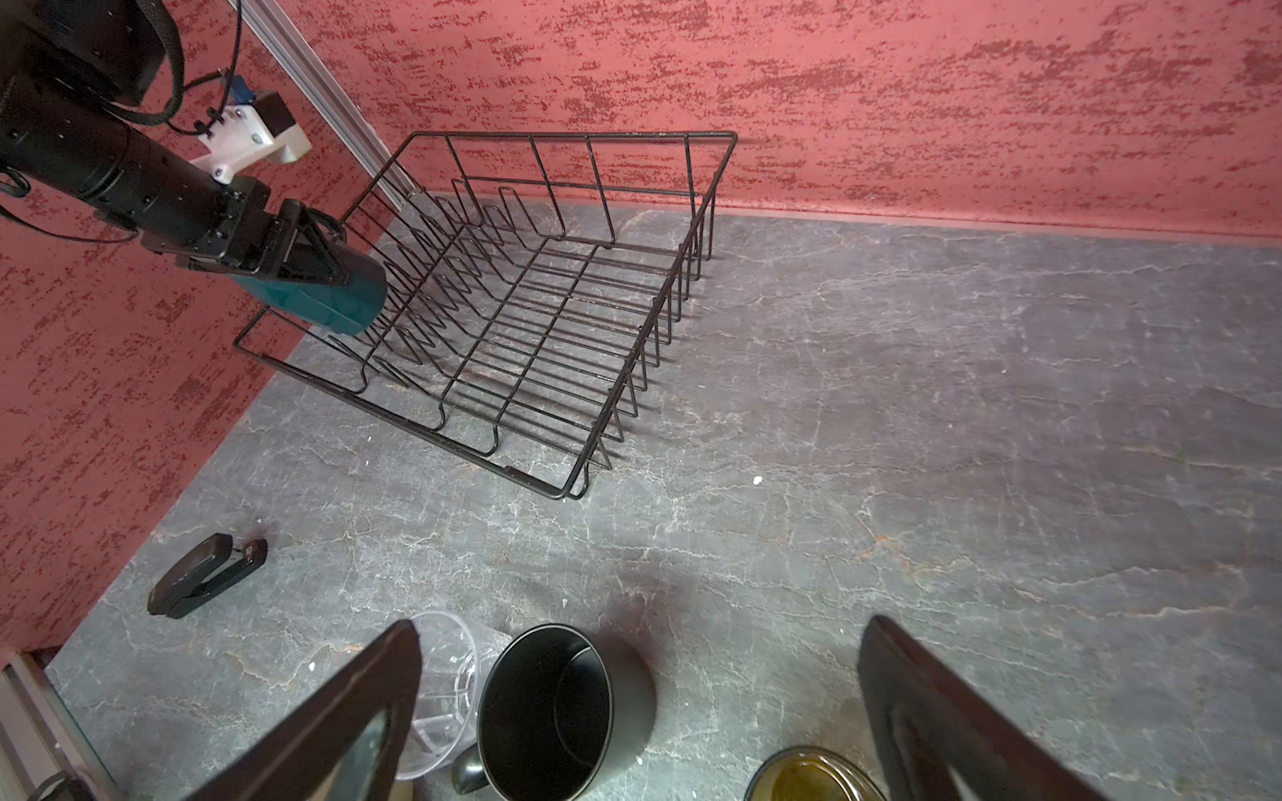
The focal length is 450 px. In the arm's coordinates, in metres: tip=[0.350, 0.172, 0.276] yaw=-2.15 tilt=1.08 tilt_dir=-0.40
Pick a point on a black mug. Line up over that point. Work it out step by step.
Black mug: pixel (567, 696)
Spot straight below the gripper: (750, 694)
Offset right in the image ≈ -0.130 m
Offset up in the image ≈ -0.002 m
Image right, in the arm's axes = (cos(yaw), sin(yaw)) = (cos(-2.15), sin(-2.15)) = (-0.547, -0.837)
Image up, in the arm's axes = (-sin(yaw), cos(yaw)) = (0.837, -0.547)
Move = offset right × image right + offset up × image up = -0.130 × (-0.547, -0.837) + (-0.002) × (0.837, -0.547) = (0.069, 0.110) m
Target = tip + move = (0.350, 0.172) + (0.069, 0.110) = (0.419, 0.282) m
Distance to move = √(0.069² + 0.110²) = 0.130 m
Already lined up (within 0.02 m)? 0.130 ≥ 0.02, so no
